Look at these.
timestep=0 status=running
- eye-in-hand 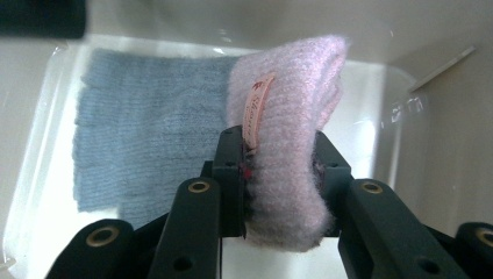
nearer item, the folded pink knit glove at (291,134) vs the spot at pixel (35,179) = folded pink knit glove at (291,134)
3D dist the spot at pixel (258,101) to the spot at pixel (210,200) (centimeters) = 5.1
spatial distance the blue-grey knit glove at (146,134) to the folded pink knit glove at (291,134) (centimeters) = 9.7
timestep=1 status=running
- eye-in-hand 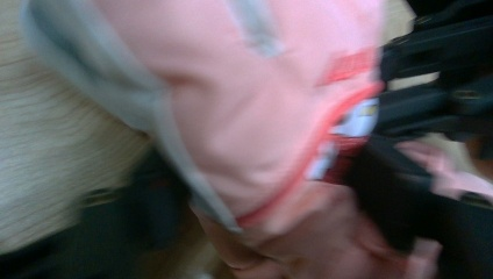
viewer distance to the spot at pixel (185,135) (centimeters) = 6.7
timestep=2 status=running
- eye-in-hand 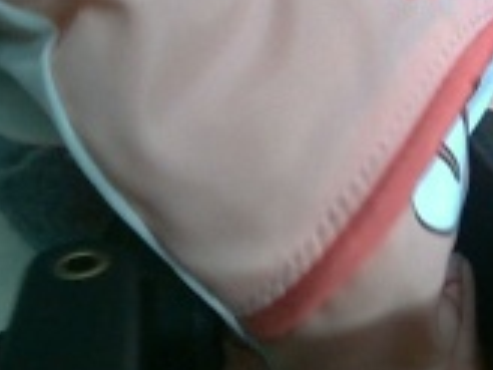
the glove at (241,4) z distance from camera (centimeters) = 7.0
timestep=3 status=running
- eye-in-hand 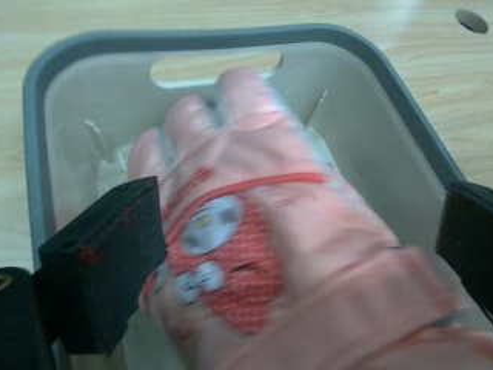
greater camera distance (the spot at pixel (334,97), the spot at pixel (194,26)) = spot at pixel (194,26)
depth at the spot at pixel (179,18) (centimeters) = 32.0
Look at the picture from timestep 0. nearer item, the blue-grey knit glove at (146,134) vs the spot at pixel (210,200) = spot at pixel (210,200)
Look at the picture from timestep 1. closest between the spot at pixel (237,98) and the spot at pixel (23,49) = spot at pixel (237,98)
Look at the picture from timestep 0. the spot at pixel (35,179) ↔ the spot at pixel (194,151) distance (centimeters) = 12.3
